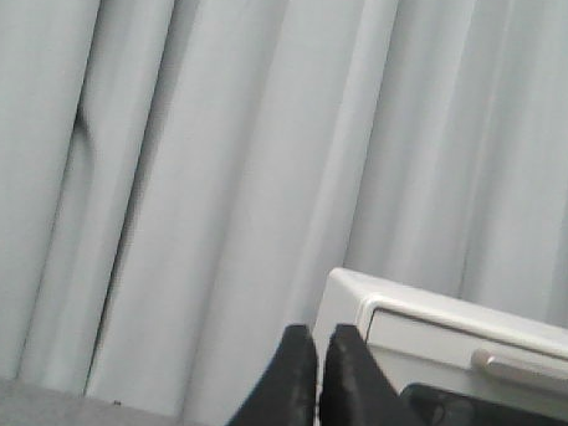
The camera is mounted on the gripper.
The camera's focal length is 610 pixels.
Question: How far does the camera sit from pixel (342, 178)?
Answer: 69.9 centimetres

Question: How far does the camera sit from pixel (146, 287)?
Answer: 68.3 centimetres

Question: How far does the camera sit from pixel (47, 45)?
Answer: 67.3 centimetres

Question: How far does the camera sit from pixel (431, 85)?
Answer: 73.1 centimetres

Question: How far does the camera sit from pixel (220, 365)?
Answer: 69.8 centimetres

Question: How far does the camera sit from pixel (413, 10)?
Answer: 72.9 centimetres

